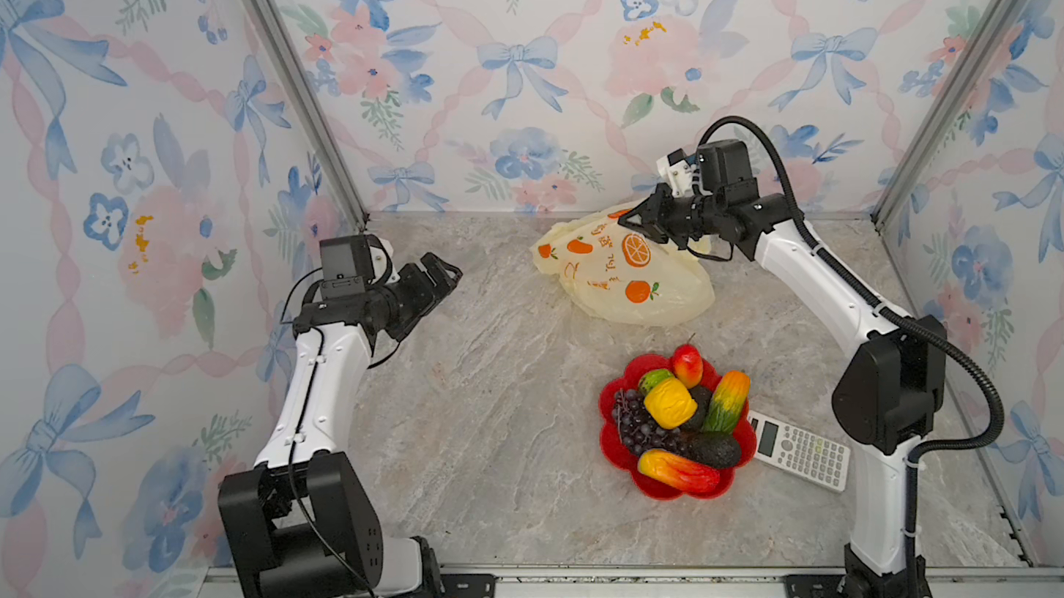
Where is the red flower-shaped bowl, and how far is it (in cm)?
(612, 448), 86.6 cm
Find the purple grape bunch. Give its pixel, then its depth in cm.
(636, 427), 88.3 cm
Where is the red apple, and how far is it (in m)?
(688, 362), 0.917 m
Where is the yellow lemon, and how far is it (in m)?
(671, 405), 0.833 m
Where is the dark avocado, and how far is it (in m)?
(718, 449), 0.829 m
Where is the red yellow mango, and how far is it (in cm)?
(670, 468), 81.0 cm
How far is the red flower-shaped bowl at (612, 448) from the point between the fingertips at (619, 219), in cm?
36.4
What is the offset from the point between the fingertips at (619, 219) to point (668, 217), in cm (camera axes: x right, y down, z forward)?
6.7, 0.4, -8.3
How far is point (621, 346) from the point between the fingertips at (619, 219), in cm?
27.2
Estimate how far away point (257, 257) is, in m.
0.902
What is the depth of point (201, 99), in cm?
77.7
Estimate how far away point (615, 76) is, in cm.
102.9
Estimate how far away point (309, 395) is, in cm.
49.3
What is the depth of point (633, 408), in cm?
88.8
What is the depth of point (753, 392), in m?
0.970
